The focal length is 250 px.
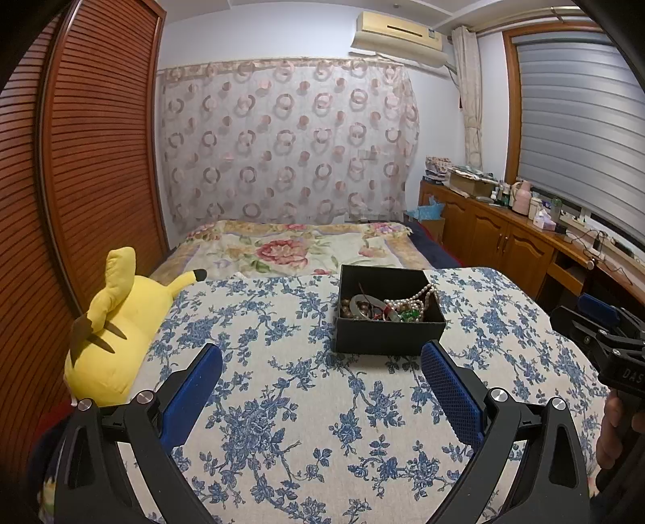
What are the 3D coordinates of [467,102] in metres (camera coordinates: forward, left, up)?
(1.547, -1.318, 1.554)

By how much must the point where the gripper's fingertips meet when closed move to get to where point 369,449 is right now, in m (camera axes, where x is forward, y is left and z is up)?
(0.054, -0.044, -0.127)

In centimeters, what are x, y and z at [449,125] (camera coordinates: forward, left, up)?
(190.6, -127.0, 147.9)

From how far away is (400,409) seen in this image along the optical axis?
0.222 m

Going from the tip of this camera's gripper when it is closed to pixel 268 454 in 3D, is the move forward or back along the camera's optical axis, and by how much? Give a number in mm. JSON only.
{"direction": "forward", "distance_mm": 47}

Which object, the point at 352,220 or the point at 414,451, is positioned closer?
the point at 414,451

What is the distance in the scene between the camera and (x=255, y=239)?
4.399 ft

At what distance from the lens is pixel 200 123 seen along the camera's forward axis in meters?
1.625

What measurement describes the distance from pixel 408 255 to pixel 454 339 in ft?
3.108

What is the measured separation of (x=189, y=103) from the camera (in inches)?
59.27

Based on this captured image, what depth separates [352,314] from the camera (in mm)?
295

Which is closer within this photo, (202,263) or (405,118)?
(202,263)

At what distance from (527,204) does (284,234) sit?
5.422ft

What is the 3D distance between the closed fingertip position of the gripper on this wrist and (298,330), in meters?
0.207

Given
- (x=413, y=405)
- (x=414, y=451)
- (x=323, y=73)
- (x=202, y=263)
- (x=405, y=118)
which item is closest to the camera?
(x=414, y=451)

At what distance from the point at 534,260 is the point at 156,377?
163.5 cm

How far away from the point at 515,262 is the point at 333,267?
113.8 centimetres

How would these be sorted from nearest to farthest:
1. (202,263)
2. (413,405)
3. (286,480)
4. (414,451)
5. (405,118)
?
(286,480) < (414,451) < (413,405) < (202,263) < (405,118)

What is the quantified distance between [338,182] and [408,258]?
1.217m

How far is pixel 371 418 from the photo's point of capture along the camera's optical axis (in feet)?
0.704

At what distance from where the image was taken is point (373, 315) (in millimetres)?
351

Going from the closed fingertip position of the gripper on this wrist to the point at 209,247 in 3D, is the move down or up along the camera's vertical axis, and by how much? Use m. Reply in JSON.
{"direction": "up", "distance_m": 0.169}

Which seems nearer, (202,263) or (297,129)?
(202,263)

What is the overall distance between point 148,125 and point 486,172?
2498mm

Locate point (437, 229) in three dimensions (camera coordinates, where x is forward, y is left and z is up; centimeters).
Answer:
(187.4, -95.8, 36.8)

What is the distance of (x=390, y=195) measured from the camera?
7.171 ft

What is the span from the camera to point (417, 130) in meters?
1.907
